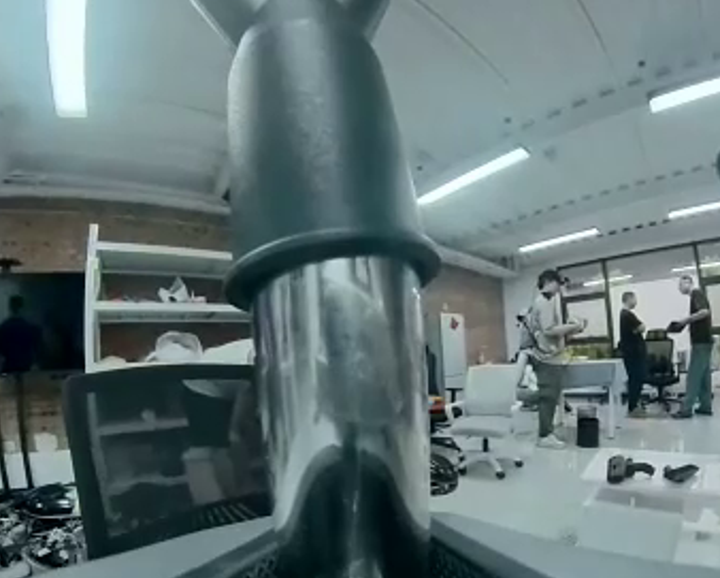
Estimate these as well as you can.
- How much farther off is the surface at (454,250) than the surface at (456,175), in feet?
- It's 8.3 feet deeper.
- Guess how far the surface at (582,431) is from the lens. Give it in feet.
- That's 9.6 feet.
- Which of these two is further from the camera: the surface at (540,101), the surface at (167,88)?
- The surface at (540,101), I'd say.
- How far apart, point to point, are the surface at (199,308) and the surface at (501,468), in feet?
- It's about 9.2 feet.
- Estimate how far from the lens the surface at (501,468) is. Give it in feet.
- The camera is 7.3 feet from the surface at (501,468).
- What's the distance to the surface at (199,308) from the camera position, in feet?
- Looks like 8.1 feet.
